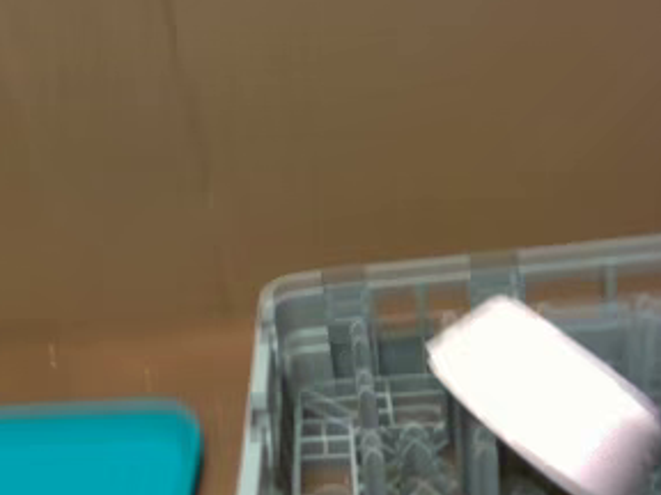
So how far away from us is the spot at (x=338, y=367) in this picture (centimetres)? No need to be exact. 53cm
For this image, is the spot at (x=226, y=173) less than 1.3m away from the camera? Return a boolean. true
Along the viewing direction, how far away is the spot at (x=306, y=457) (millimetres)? 484mm
